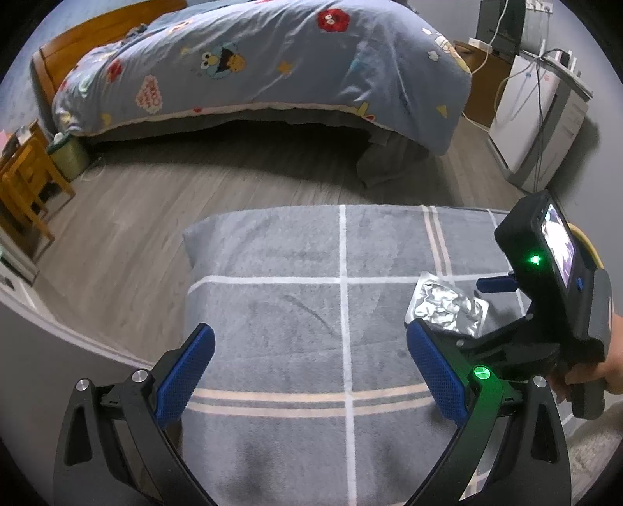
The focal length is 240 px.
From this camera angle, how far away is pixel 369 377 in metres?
0.196

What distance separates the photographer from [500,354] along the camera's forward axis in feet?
0.390

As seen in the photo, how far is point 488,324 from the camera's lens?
216mm

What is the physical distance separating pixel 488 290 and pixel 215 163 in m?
0.810

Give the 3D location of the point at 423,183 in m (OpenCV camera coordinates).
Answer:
(0.356, -0.236, 0.682)

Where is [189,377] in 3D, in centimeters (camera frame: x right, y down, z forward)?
(-5.0, 4.9, 8.0)

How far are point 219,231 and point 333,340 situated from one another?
0.182 m

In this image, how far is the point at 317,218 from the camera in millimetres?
289

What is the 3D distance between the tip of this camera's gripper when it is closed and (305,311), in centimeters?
10.1

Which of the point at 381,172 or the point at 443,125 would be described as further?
the point at 381,172

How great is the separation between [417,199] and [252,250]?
21.88 inches

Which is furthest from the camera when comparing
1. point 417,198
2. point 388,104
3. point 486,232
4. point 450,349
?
point 417,198

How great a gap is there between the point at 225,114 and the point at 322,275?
26.12 inches

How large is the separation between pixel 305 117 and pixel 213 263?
1.719ft

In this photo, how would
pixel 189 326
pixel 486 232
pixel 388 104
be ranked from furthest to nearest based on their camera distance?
1. pixel 388 104
2. pixel 486 232
3. pixel 189 326

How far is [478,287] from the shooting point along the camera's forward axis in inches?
9.04

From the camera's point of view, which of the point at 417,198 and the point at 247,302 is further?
the point at 417,198

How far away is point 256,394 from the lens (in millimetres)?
185

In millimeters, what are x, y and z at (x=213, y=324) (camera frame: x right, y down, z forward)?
(-97, 67, 217)

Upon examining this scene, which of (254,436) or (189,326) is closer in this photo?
(254,436)

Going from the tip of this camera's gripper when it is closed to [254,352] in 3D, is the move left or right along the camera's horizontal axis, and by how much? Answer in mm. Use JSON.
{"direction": "left", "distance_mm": 53}

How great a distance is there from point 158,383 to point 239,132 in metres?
0.964

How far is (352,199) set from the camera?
2.063 feet

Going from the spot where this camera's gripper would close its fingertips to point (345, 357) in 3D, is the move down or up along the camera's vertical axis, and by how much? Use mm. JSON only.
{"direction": "down", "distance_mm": 59}

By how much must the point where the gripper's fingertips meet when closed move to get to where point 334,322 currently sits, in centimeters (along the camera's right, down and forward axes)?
(2.2, 2.8, 9.4)

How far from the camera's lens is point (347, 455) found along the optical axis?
0.507ft

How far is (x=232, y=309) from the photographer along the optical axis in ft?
0.743
